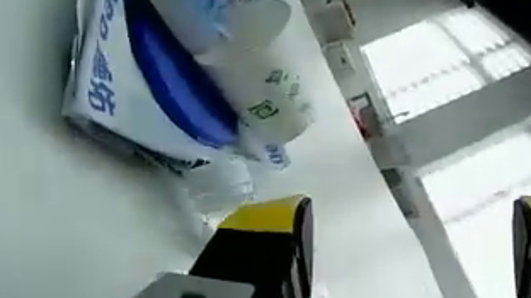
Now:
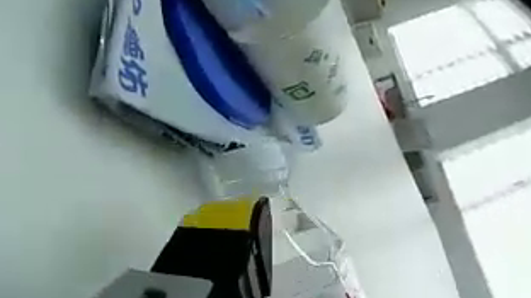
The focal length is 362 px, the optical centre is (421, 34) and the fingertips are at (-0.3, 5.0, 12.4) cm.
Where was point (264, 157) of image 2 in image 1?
[231, 173]
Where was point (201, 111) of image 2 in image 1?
[169, 131]
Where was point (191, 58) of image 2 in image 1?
[157, 81]
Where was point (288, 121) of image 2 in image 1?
[256, 140]
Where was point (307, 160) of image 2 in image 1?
[276, 178]
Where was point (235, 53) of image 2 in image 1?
[200, 75]
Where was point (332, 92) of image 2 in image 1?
[297, 110]
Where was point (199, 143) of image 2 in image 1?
[168, 162]
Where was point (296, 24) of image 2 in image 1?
[258, 46]
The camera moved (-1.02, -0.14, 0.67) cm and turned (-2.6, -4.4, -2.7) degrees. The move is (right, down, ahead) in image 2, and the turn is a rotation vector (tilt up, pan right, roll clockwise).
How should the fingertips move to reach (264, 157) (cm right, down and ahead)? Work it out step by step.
In image 1: (231, 173)
Lens distortion: too large to triangulate
Depth ≈ 16.3 cm
Right of the camera ≈ -8.0 cm
Down from the camera ≈ 6.2 cm
Offset = (right, down, depth) − fingertips = (-8.0, 6.2, 16.3) − (-0.3, 5.0, 12.4) = (-7.7, 1.2, 3.9) cm
Would the fingertips close on that exact spot? no
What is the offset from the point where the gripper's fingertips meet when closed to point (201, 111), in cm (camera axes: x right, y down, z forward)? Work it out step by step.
In image 1: (169, 131)
Lens distortion: too large to triangulate
Depth ≈ 13.8 cm
Right of the camera ≈ -9.9 cm
Down from the camera ≈ 3.5 cm
Offset = (right, down, depth) − fingertips = (-9.9, 3.5, 13.8) − (-0.3, 5.0, 12.4) = (-9.6, -1.5, 1.4) cm
Would the fingertips close on that exact spot? no
